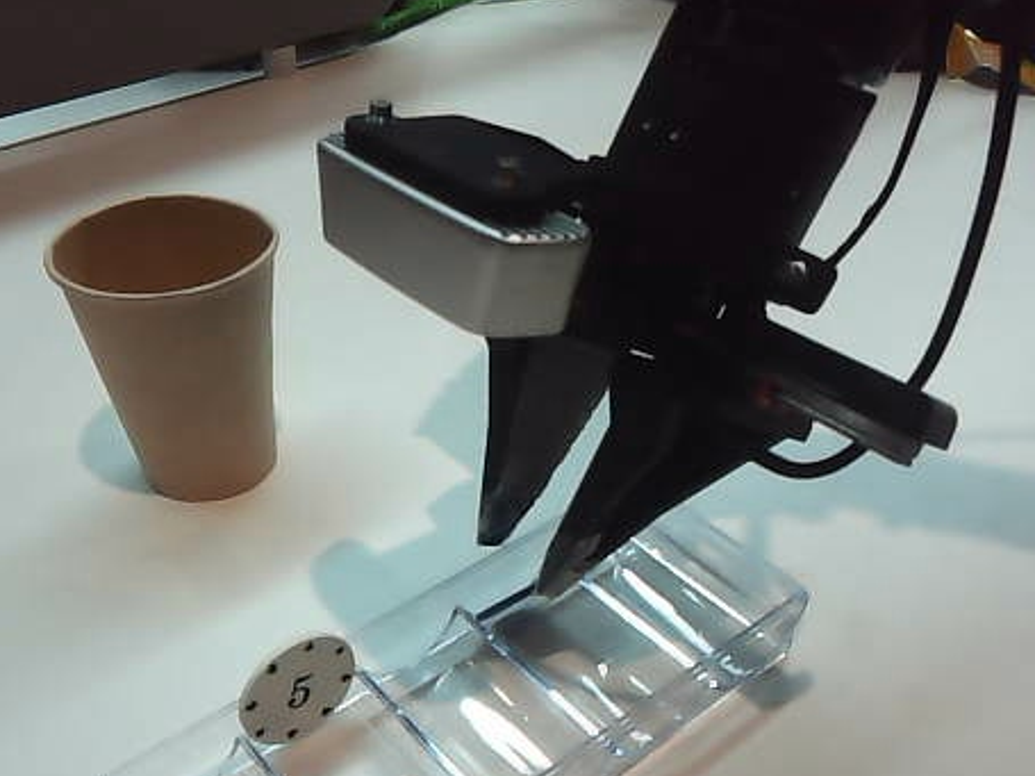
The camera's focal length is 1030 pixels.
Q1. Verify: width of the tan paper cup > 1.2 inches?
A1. yes

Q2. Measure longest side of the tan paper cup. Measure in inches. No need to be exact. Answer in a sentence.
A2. A ruler laid along the tan paper cup would read about 4 inches.

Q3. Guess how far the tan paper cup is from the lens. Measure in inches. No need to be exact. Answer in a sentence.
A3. The camera is separated from the tan paper cup by 13 inches.

